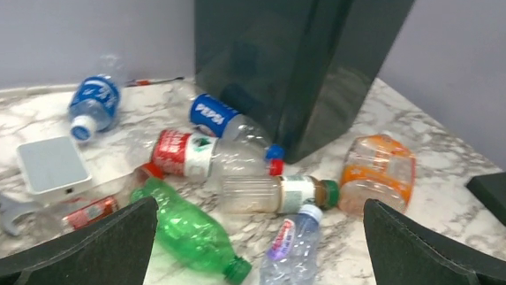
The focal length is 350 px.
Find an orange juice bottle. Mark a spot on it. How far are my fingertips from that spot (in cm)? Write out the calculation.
Where the fingertips would meet: pixel (260, 206), depth: about 14.9 cm
Orange juice bottle: pixel (380, 166), depth: about 52.6 cm
Forward = object depth - fingertip depth = 52.6 - 14.9 = 37.7 cm
Right of the fingertips: about 16.5 cm
Down from the fingertips: about -1.3 cm
Straight-line distance = sqrt(forward^2 + right^2 + down^2) = sqrt(37.7^2 + 16.5^2 + (-1.3)^2) = 41.2 cm
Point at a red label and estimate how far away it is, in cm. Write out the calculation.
Position in the image: (102, 207)
Edge pixels: (69, 223), (116, 202)
Size in the image = sqrt((116 - 69)^2 + (223 - 202)^2) = 51 px
Physical size: about 5.3 cm
Depth = focal length * physical size / size in the image = 350 * 5.3 / 51 = 36.4 cm
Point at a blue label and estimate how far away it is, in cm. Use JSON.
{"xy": [211, 114], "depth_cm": 55.8}
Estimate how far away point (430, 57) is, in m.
0.83
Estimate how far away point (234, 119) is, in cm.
55.2
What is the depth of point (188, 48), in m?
0.71
